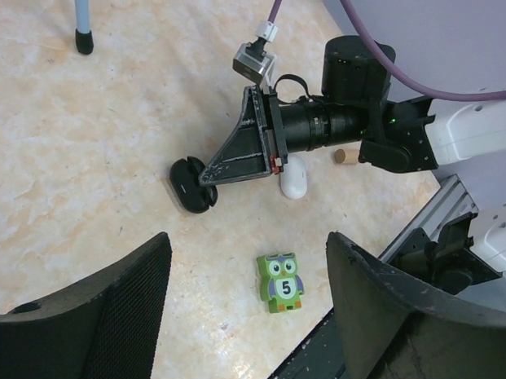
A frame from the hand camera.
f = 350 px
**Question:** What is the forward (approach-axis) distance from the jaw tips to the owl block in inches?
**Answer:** 4.6

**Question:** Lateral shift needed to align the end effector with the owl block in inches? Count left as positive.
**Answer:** -1.5

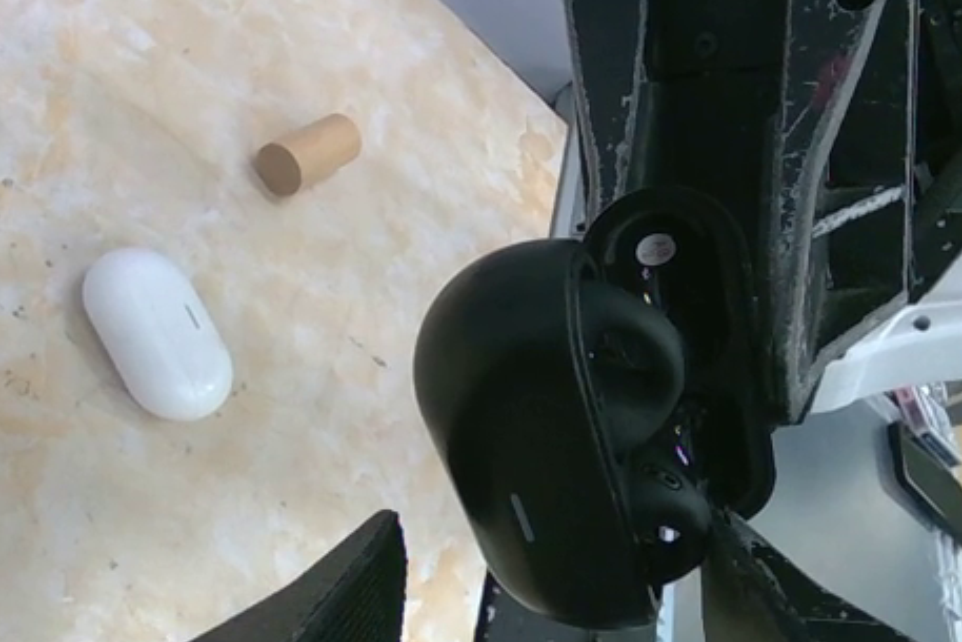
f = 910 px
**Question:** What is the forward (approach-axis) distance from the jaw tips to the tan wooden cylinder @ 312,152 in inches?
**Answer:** 10.9

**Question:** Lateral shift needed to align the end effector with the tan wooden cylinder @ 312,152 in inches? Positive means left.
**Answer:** 4.3

